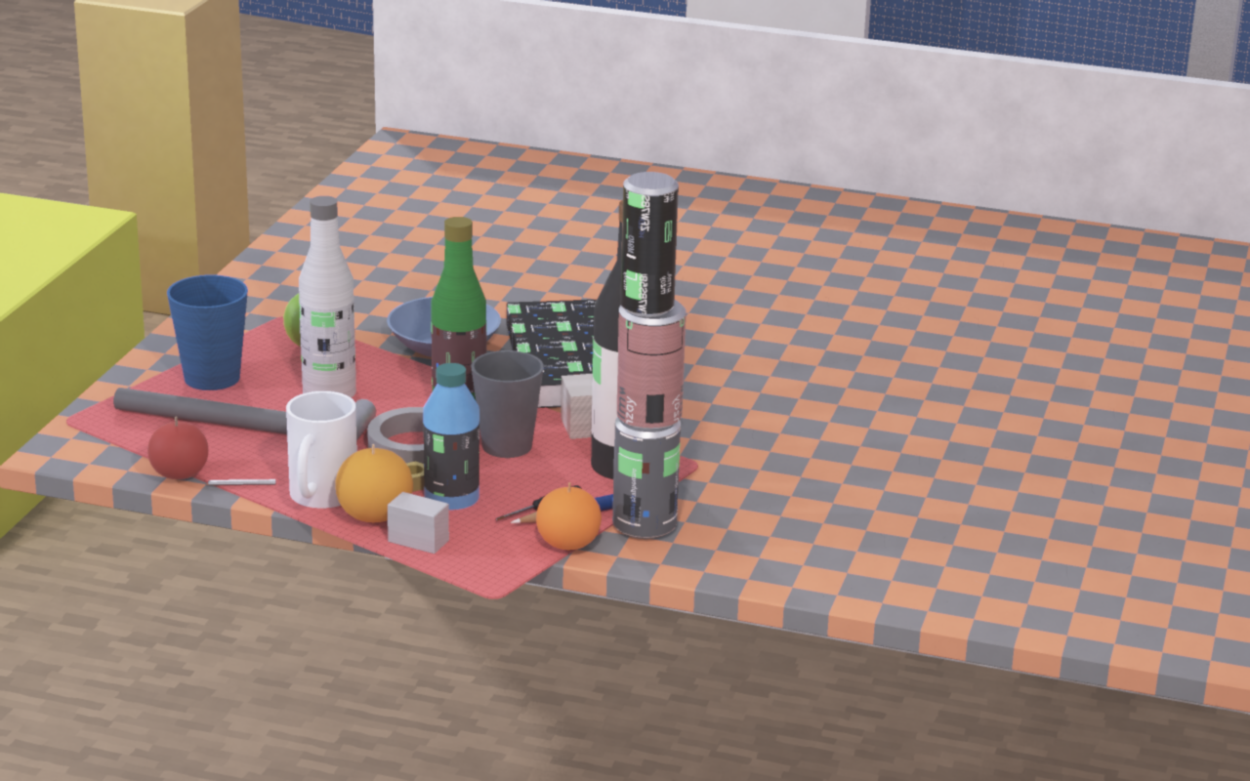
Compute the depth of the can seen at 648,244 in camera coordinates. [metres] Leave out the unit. 2.42
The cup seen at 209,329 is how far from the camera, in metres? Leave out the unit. 2.79
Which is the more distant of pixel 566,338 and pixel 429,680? pixel 429,680
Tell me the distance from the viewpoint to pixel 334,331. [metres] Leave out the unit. 2.78
